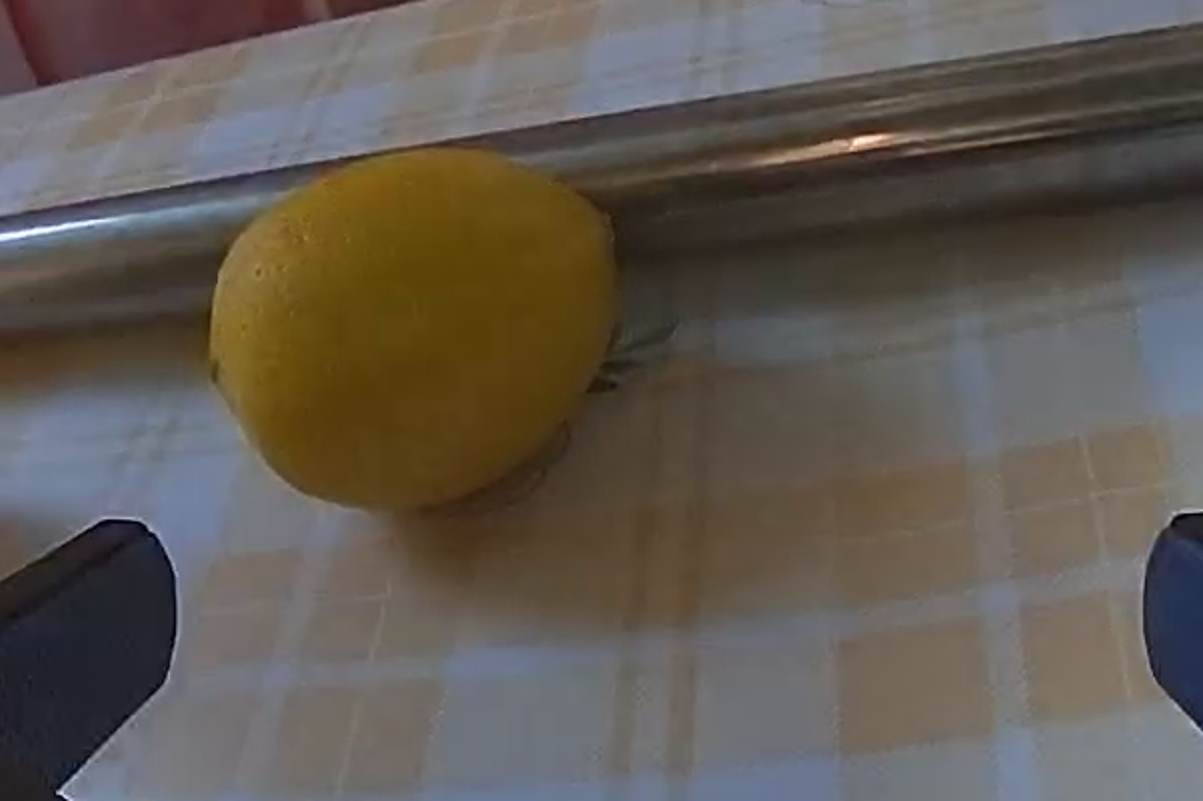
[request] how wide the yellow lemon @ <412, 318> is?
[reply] Maybe 6.0 centimetres.
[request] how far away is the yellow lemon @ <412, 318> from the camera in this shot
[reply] It's roughly 20.7 centimetres from the lens.
